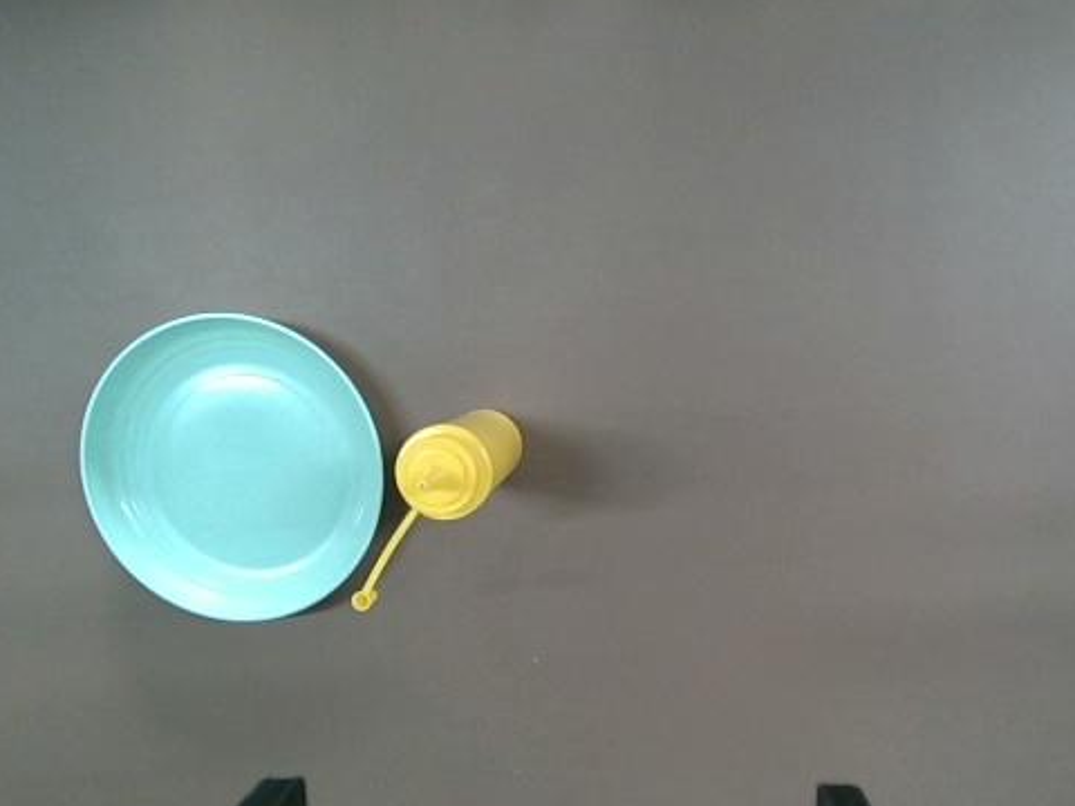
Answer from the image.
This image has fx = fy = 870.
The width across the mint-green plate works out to 7.7 inches.
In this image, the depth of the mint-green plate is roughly 22.4 inches.
